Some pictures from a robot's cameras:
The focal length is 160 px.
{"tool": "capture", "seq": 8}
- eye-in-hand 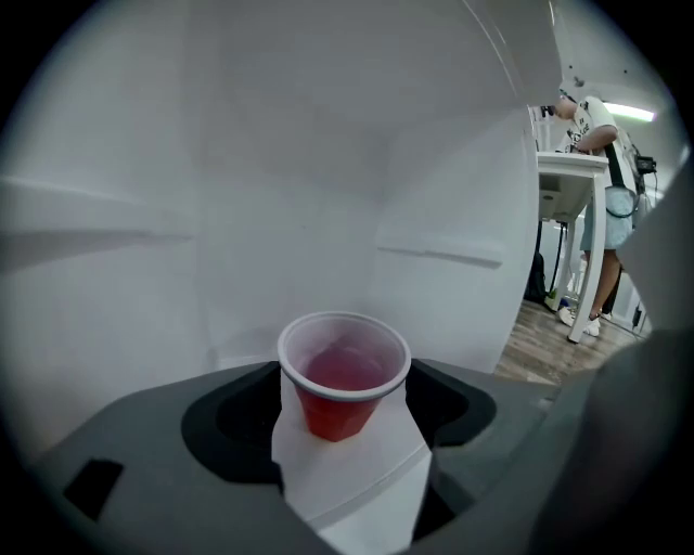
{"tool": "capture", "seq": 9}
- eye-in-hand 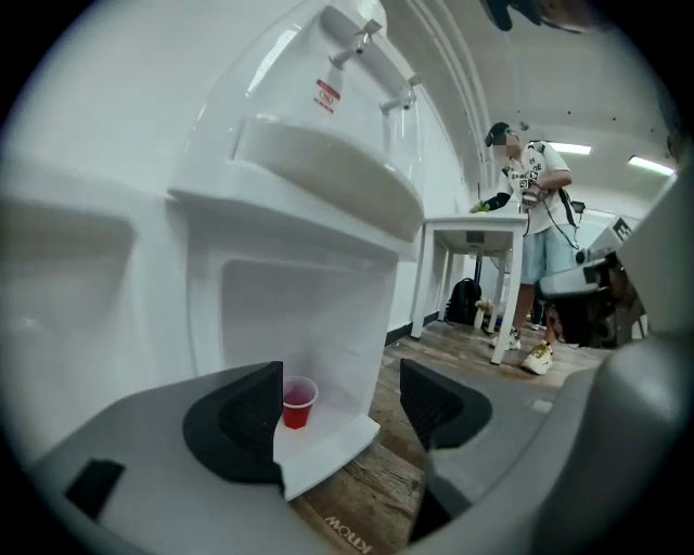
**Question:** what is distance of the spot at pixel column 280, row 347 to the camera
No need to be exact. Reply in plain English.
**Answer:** The camera is 0.32 metres from the spot at pixel column 280, row 347.

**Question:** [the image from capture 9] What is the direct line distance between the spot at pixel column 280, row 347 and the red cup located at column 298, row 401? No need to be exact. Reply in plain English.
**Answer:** Looks like 0.12 metres.

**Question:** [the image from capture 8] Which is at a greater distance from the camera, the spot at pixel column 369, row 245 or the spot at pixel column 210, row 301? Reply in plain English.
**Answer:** I think the spot at pixel column 369, row 245.

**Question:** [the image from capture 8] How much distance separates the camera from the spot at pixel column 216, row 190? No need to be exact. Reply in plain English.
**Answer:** The depth is 0.11 metres.

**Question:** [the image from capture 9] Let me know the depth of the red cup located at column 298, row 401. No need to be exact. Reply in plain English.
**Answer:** It's 0.25 metres away.

